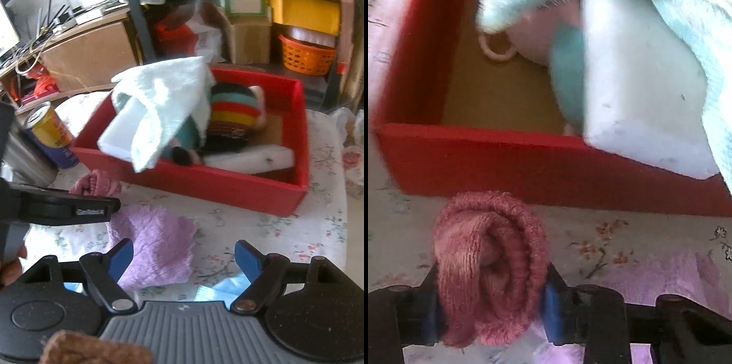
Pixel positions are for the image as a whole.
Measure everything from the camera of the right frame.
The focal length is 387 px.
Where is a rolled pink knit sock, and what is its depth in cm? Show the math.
Pixel: (489, 274)
Opposite edges: (486, 192), (498, 345)
Apparent span = sqrt((498 - 486)^2 + (345 - 192)^2) = 153 px
Physical span: about 5.5 cm
Distance = focal length * physical span / apparent span = 387 * 5.5 / 153 = 13.9 cm
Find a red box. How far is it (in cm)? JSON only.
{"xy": [549, 165], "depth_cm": 16.6}
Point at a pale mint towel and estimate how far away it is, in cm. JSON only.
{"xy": [678, 6], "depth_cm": 12.1}
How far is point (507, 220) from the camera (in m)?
0.133
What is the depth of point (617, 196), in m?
0.193
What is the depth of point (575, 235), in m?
0.207
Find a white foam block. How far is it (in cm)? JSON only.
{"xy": [642, 93], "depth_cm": 12.7}
